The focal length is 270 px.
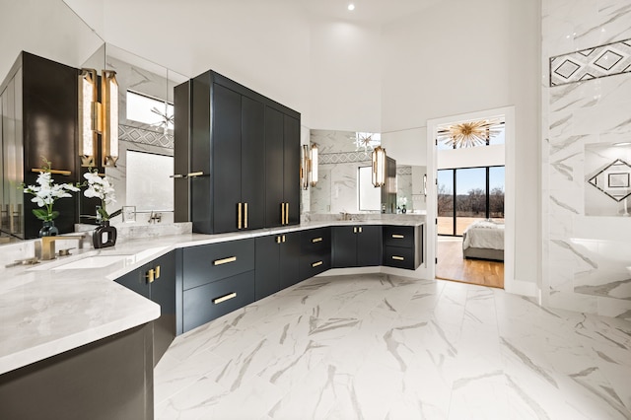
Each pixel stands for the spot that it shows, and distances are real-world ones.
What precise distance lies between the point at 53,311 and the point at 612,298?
4.36 m

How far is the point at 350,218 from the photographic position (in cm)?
446

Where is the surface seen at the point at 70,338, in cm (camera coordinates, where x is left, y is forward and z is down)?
(54, 61, 29)

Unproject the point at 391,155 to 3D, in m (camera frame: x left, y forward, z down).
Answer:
(-1.23, 4.40, -0.88)

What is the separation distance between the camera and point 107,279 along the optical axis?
1145 millimetres

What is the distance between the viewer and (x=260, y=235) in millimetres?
2775

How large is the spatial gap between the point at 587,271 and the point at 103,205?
4681mm

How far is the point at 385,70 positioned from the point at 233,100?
9.58 ft

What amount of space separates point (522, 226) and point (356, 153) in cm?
249

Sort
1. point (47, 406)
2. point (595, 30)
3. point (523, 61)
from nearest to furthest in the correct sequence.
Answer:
point (47, 406), point (595, 30), point (523, 61)

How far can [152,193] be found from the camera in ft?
8.09

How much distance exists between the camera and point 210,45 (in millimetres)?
3064

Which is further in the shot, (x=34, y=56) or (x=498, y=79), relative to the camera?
(x=498, y=79)

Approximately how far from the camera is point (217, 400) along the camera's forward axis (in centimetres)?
157

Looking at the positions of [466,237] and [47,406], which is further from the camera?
[466,237]

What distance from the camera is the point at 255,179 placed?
3037 mm

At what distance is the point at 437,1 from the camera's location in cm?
408

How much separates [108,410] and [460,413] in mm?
1639

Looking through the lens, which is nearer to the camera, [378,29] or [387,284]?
[387,284]

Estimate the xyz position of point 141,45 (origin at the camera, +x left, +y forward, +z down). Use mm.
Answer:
(1569, 2471, -1480)

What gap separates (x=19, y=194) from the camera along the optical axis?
1.50 m

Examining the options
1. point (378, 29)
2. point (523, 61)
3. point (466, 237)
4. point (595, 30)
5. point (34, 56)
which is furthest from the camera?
point (466, 237)

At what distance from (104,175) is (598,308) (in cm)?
485
